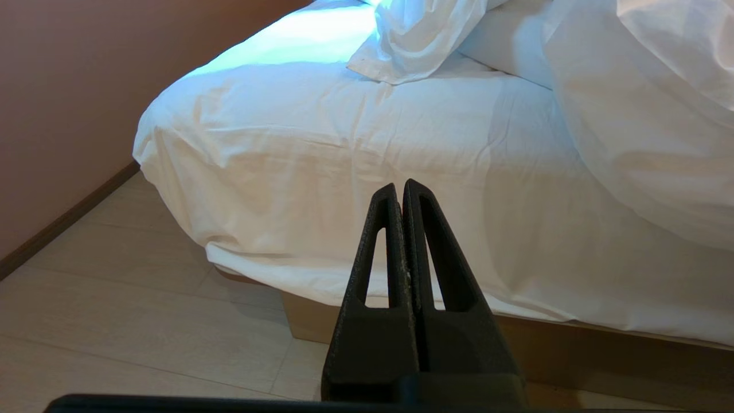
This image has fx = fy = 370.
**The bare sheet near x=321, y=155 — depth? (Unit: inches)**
~19.1 inches.

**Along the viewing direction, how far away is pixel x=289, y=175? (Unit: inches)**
~20.2 inches.

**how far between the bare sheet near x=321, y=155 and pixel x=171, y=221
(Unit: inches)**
~36.3 inches.

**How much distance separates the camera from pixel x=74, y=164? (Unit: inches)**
~47.5 inches.

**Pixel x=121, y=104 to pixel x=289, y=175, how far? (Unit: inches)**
~47.2 inches.

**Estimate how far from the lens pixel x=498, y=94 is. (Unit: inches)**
~18.9 inches.

